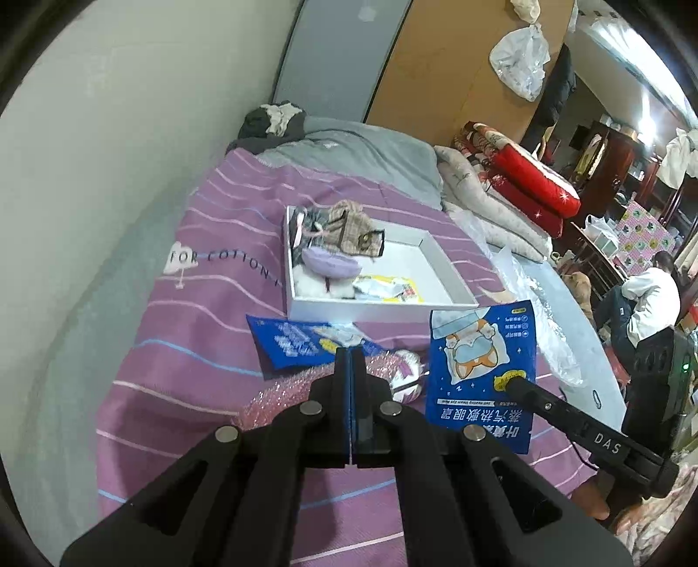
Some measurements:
the yellow-white sachet at (388, 288) distance from the white shallow box at (380, 309): 4.8 cm.
camera-to-lilac pouch at (327, 262) distance: 27.9 cm.
the point at (323, 285) observed depth: 29.5 cm.
the lilac pouch at (327, 262) distance from the purple striped bedspread at (183, 349): 16.5 cm.
